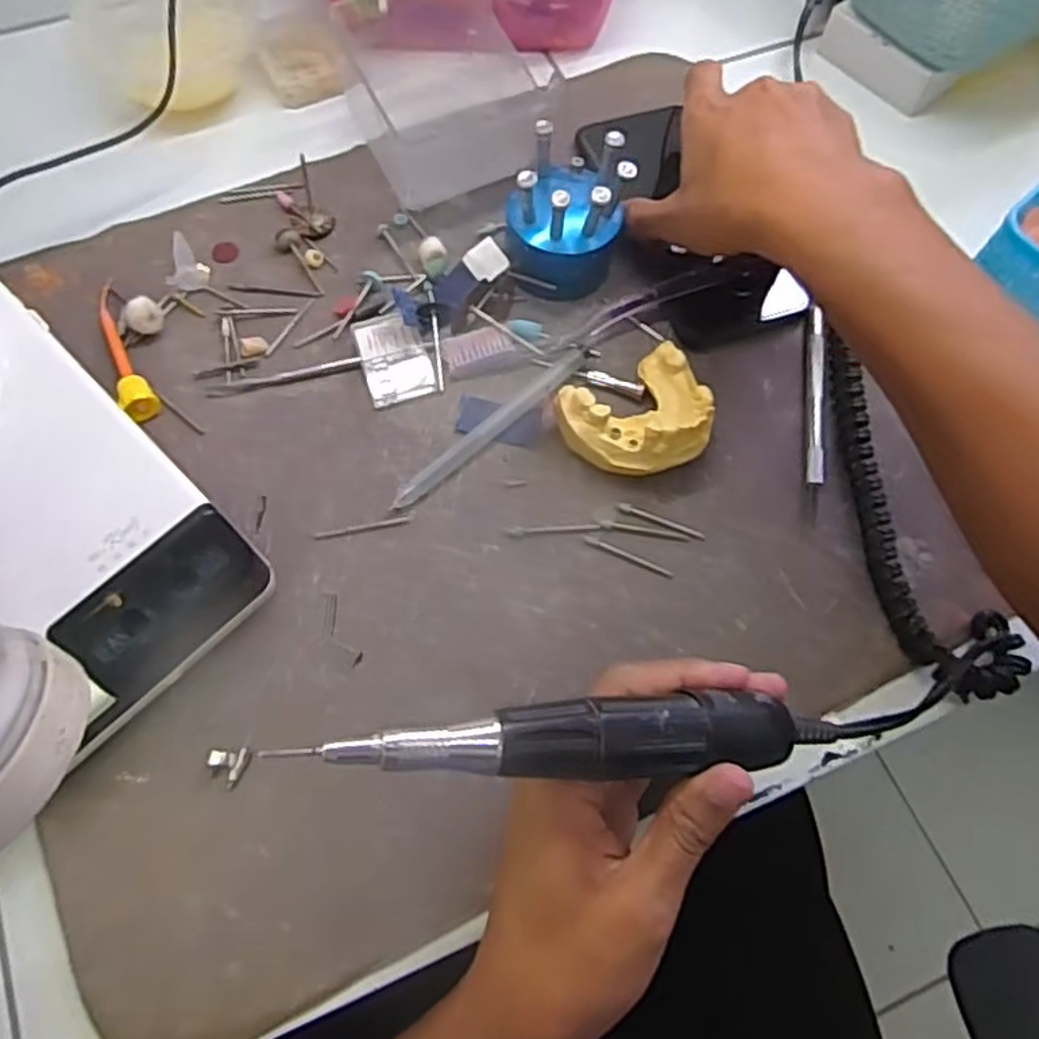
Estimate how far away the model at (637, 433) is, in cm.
37.5
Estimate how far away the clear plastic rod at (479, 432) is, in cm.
38.8
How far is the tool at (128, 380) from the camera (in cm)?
39.7
